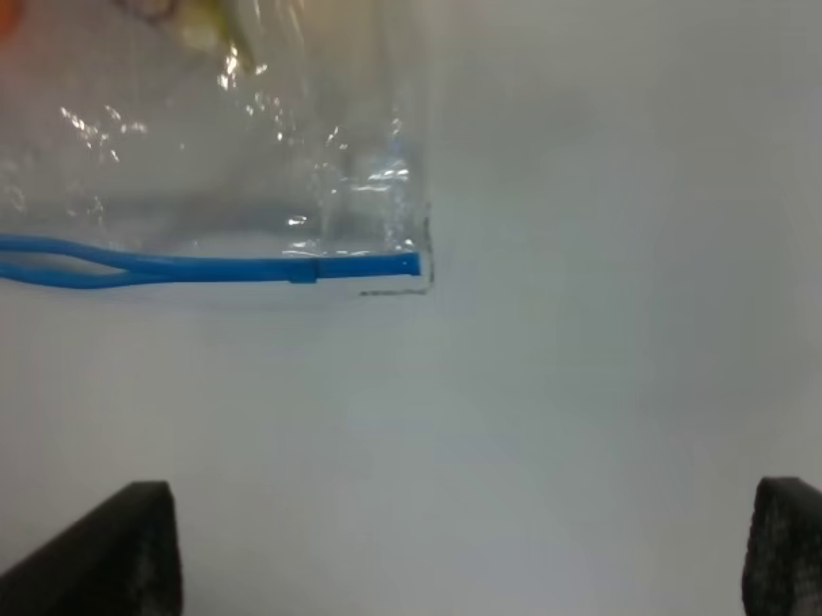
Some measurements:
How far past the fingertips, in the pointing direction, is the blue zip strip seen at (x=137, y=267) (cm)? approx. 28.2 centimeters
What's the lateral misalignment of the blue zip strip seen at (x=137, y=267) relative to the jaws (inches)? left 5.7 inches
